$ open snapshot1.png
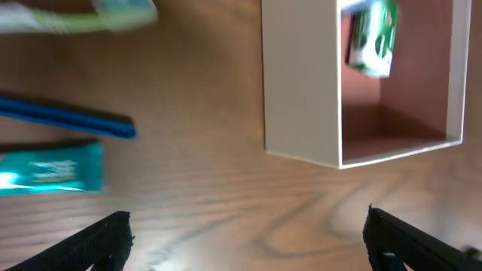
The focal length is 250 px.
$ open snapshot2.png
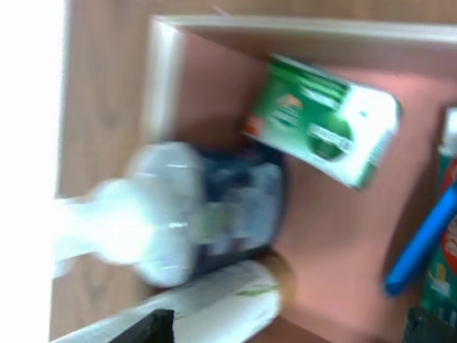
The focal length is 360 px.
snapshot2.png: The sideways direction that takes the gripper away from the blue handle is left.
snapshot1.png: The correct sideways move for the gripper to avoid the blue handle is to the right.
